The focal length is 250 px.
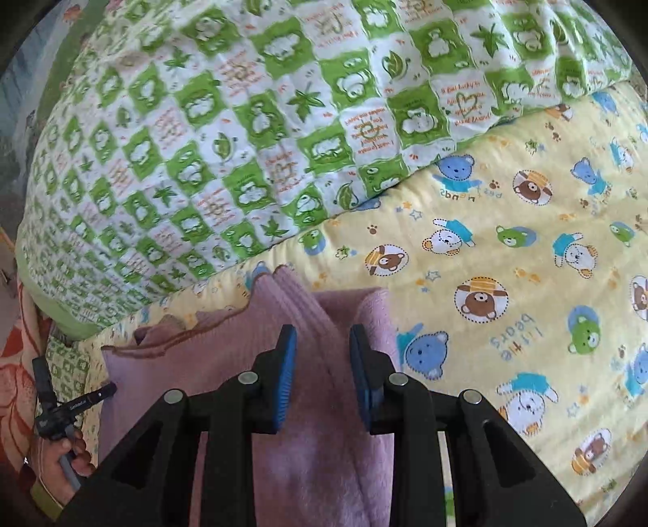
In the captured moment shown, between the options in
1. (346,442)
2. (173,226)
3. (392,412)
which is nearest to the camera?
(392,412)

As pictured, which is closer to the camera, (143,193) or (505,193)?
(505,193)

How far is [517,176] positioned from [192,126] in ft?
0.837

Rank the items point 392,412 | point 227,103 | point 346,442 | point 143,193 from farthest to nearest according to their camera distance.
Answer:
point 143,193 > point 227,103 > point 346,442 > point 392,412

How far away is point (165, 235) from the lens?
0.232 metres

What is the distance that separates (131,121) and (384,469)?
0.311 metres

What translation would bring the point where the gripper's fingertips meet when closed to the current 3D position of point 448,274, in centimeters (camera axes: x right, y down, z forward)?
(7.6, -3.2, 1.0)

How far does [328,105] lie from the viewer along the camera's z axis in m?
0.148

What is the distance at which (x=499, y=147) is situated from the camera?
0.131 metres

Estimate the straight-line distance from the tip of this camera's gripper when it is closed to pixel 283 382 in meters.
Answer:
0.049

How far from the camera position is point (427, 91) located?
0.129 m

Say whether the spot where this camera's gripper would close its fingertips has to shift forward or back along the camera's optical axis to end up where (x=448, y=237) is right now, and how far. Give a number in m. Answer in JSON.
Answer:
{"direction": "forward", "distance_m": 0.023}

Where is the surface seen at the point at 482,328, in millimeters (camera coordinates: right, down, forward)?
(84, 32, 109)

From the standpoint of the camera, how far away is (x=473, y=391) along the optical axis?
6.6 cm

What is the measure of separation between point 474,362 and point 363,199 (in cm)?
14.5

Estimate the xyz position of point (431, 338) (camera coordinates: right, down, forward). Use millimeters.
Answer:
(60, 38, 122)

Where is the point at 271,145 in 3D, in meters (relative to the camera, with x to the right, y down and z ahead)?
(-0.038, -0.094, 0.174)

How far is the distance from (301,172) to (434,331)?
149mm

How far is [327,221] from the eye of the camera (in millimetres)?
210

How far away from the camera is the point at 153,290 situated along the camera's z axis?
0.300 meters

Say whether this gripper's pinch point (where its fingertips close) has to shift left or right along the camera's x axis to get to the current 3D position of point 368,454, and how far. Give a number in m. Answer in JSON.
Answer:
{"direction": "right", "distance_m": 0.020}

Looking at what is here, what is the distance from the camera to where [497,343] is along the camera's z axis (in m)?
0.100

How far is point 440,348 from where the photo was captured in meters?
0.116

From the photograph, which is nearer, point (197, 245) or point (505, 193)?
point (505, 193)

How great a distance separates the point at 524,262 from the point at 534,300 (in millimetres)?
26

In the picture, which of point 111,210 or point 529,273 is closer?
point 529,273

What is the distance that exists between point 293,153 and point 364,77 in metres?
0.080
